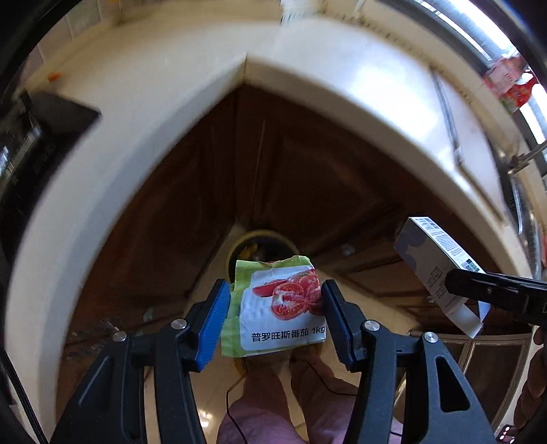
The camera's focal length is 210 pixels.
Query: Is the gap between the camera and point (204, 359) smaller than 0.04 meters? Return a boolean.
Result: False
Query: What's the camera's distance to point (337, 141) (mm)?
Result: 257 millimeters from the camera.
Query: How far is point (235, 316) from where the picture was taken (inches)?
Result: About 4.3 inches.
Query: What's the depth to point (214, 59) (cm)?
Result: Point (214, 59) sits about 18.1 centimeters away.
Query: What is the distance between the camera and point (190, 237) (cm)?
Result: 45.8 centimeters or so.
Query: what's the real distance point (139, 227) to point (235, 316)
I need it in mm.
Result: Best guess: 206 millimeters.
